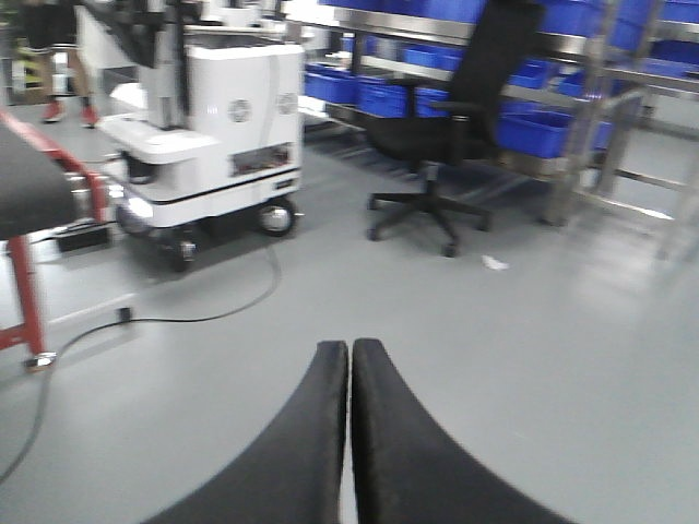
is the white cart at pixel 213,121 closer than 9 ft to the camera

Yes

Is point 358,224 nearer to the camera than point 268,118, or the other way round? Answer in a sentence.

Point 268,118 is nearer the lens.

How far into the scene is point 166,299, counting from the camera (feet)? Answer in a sentence.

I'd estimate 6.5 ft.

Tell me the distance from the viewpoint to point 382,342. Answer in feet. Answer in a sentence.

It's roughly 5.9 ft from the lens.

Find the distance between point 622,173 and the camera. Answer in feet. Tell me briefly.

Roughly 9.8 ft from the viewpoint.

Point 656,248 and point 457,278: which one is nearer to the camera? Answer in a sentence.

The closer one is point 457,278.

How far from the white cart at pixel 213,121 is point 268,118 (feet)? Tell me briefly.

Approximately 0.8 ft.

